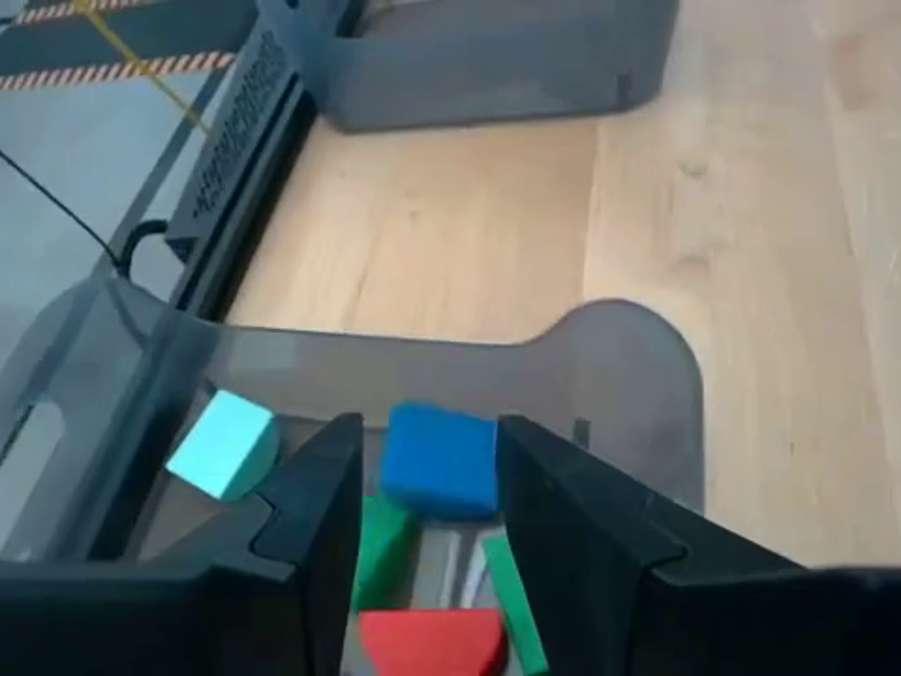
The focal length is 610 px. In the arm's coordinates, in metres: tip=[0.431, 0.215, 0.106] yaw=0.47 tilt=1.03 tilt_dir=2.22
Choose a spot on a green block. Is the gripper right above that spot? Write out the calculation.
Green block: at (387, 524)
Going straight down, the gripper lands at: (497, 586)
Error right in the image ≈ -0.033 m
Error up in the image ≈ 0.021 m
Image right, in the arm's axes = (cos(yaw), sin(yaw)) = (cos(0.47), sin(0.47)) = (0.892, 0.453)
Image up, in the arm's axes = (-sin(yaw), cos(yaw)) = (-0.453, 0.892)
Move = error right × image right + error up × image up = -0.033 × (0.892, 0.453) + 0.021 × (-0.453, 0.892) = (-0.039, 0.004) m
Goal = tip + move = (0.431, 0.215) + (-0.039, 0.004) = (0.392, 0.219) m
Length of the move = √((-0.039)² + 0.004²) = 0.039 m
Lined up (within 0.02 m)? 0.039 ≥ 0.02, so no
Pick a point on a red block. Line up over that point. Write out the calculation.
Red block: at (421, 641)
Going straight down, the gripper lands at: (497, 586)
Error right in the image ≈ -0.020 m
Error up in the image ≈ -0.016 m
Image right, in the arm's axes = (cos(yaw), sin(yaw)) = (cos(0.47), sin(0.47)) = (0.892, 0.453)
Image up, in the arm's axes = (-sin(yaw), cos(yaw)) = (-0.453, 0.892)
Move = error right × image right + error up × image up = -0.020 × (0.892, 0.453) + (-0.016) × (-0.453, 0.892) = (-0.011, -0.023) m
Goal = tip + move = (0.431, 0.215) + (-0.011, -0.023) = (0.420, 0.192) m
Length of the move = √((-0.011)² + (-0.023)²) = 0.025 m
Lined up already (within 0.02 m)? 0.025 ≥ 0.02, so no
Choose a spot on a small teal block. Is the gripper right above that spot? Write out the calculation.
Small teal block: at (226, 457)
Going straight down, the gripper lands at: (497, 586)
Error right in the image ≈ -0.091 m
Error up in the image ≈ 0.050 m
Image right, in the arm's axes = (cos(yaw), sin(yaw)) = (cos(0.47), sin(0.47)) = (0.892, 0.453)
Image up, in the arm's axes = (-sin(yaw), cos(yaw)) = (-0.453, 0.892)
Move = error right × image right + error up × image up = -0.091 × (0.892, 0.453) + 0.050 × (-0.453, 0.892) = (-0.104, 0.003) m
Goal = tip + move = (0.431, 0.215) + (-0.104, 0.003) = (0.327, 0.218) m
Length of the move = √((-0.104)² + 0.003²) = 0.104 m
Lined up (within 0.02 m)? 0.104 ≥ 0.02, so no
